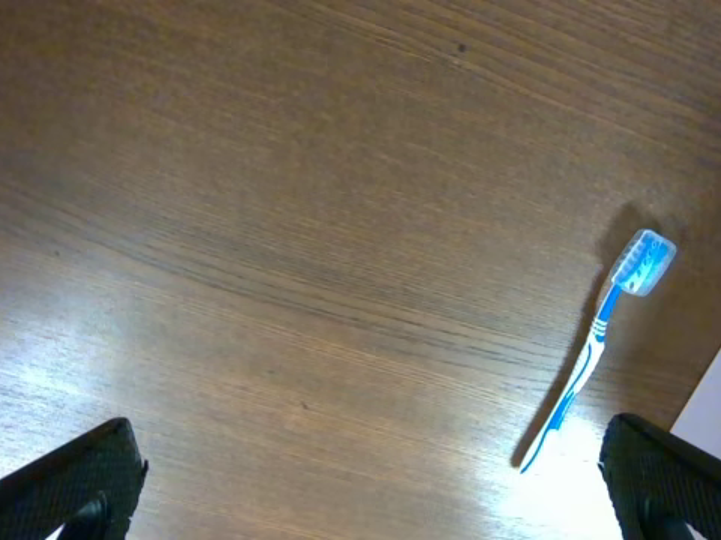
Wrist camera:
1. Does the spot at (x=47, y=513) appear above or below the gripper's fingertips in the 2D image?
below
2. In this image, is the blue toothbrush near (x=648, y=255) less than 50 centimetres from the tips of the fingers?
yes
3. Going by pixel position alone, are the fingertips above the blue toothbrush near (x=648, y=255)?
no
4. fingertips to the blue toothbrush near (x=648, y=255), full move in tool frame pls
15.5 centimetres right, 4.1 centimetres down, 18.1 centimetres forward
